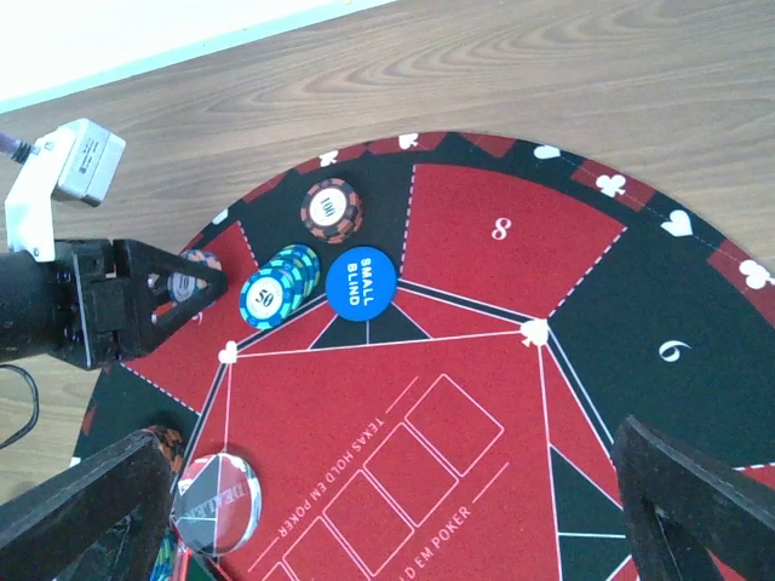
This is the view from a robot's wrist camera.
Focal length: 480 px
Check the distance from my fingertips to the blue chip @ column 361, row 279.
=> roughly 21 centimetres
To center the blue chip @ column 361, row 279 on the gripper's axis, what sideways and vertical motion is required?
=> left: 2 centimetres, down: 5 centimetres
